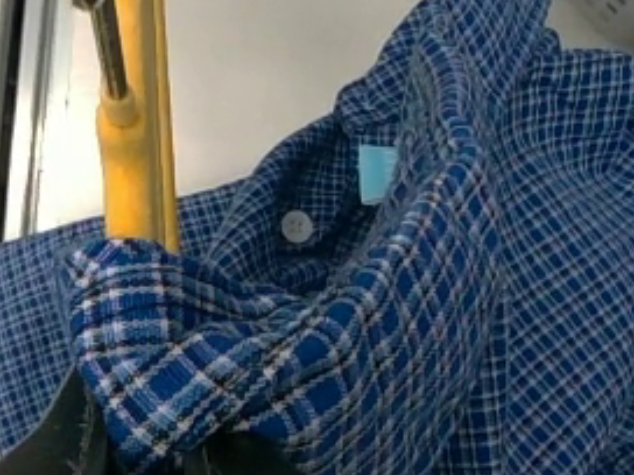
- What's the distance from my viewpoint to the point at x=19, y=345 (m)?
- 0.394 m.
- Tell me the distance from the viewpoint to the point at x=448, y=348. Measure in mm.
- 175 mm.
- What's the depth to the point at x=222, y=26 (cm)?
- 46.0 cm.
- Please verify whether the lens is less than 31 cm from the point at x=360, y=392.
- Yes.
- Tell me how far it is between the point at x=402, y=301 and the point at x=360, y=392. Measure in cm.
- 2.5 cm.
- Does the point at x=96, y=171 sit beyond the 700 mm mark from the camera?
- No.
